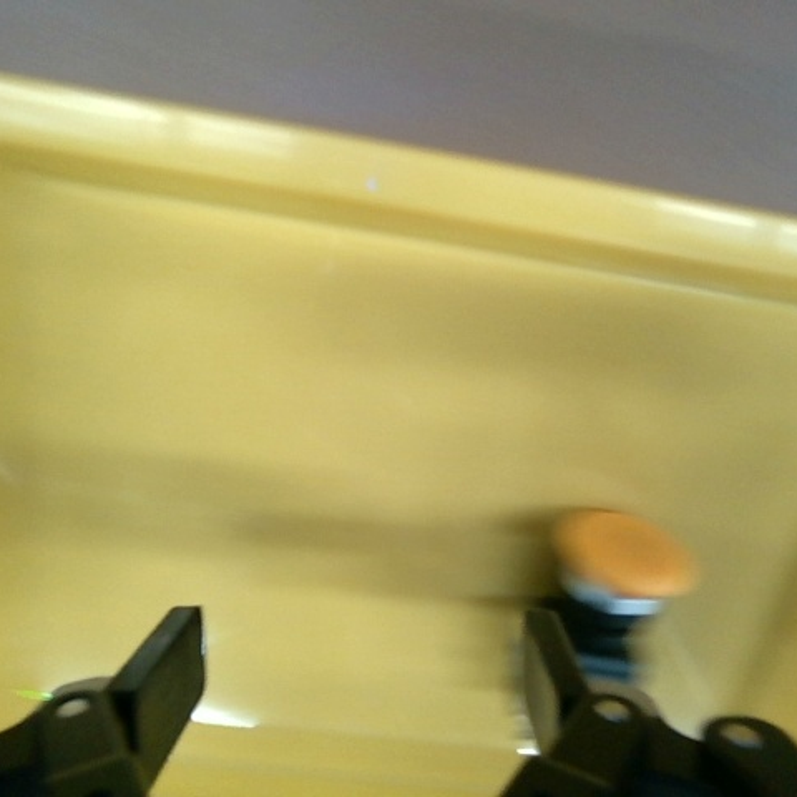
fingertips → the yellow plastic tray at (293,381): 77 mm
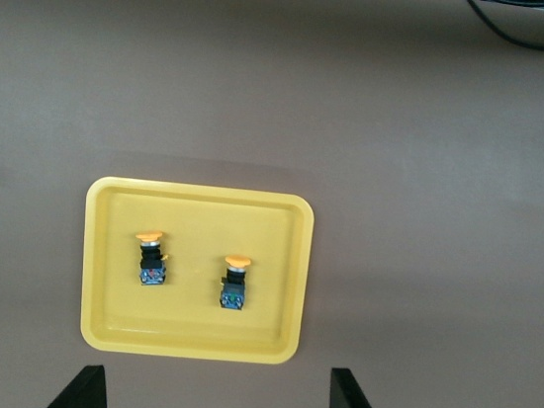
fingertips → the yellow cap at (235,261): 416 mm
